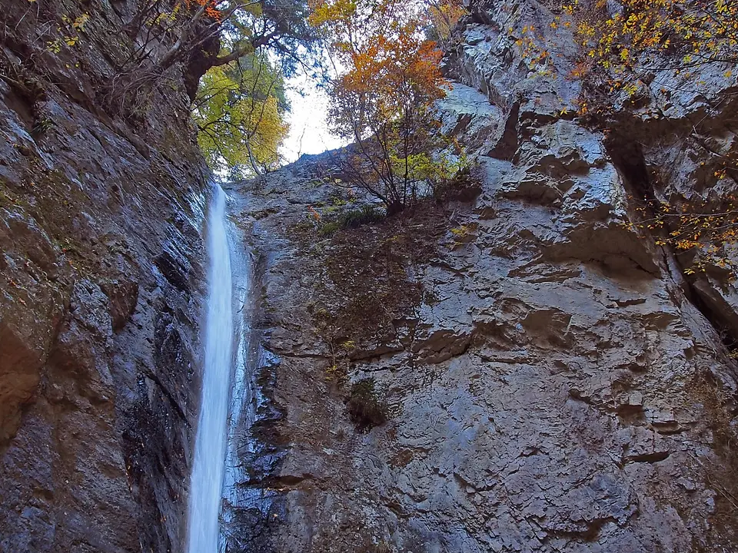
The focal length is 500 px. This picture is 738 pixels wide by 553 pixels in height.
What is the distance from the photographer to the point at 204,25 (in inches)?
501

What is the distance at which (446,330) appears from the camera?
7586mm

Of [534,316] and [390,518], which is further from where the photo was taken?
[534,316]

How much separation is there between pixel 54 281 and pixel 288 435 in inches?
140

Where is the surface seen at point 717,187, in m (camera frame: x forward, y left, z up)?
(7.07, -4.98, 1.29)

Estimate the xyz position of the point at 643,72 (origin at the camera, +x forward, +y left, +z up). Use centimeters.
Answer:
(835, -470, 350)

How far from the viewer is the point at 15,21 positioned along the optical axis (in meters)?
6.02

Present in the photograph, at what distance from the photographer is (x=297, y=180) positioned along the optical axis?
13148 mm

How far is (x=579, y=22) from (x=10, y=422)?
38.7ft

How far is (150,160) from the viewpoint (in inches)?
329

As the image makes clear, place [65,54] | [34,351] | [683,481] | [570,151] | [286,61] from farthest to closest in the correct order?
1. [286,61]
2. [570,151]
3. [65,54]
4. [683,481]
5. [34,351]

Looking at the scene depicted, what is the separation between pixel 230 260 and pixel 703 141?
8.17 m

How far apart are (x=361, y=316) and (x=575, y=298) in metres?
3.26

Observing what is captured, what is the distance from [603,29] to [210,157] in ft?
42.8

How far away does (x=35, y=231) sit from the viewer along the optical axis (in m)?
4.27

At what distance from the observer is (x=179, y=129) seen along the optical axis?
11123 millimetres

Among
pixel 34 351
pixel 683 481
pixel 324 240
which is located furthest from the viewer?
pixel 324 240

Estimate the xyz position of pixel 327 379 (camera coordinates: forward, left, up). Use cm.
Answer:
(747, 61, -151)

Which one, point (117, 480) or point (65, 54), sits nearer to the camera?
point (117, 480)

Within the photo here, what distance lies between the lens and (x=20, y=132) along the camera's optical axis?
4.96 m

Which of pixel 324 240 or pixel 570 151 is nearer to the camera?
pixel 570 151

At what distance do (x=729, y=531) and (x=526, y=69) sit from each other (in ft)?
27.5

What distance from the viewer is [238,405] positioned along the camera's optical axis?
707cm
